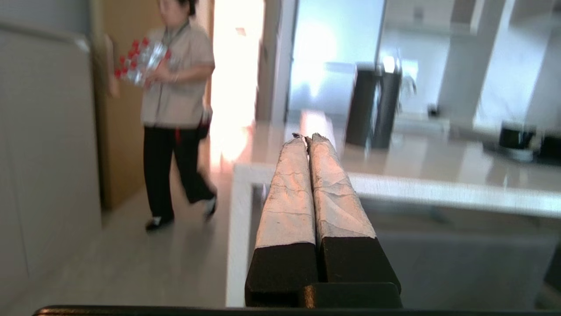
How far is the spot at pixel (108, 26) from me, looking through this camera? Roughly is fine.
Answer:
180 cm
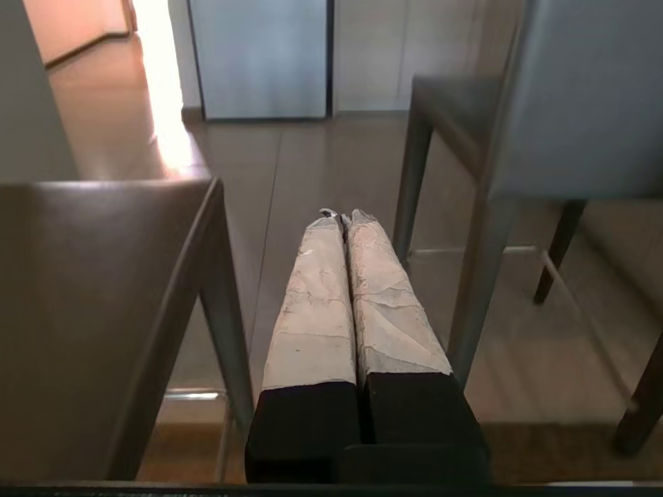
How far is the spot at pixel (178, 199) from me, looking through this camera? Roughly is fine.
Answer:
44 cm
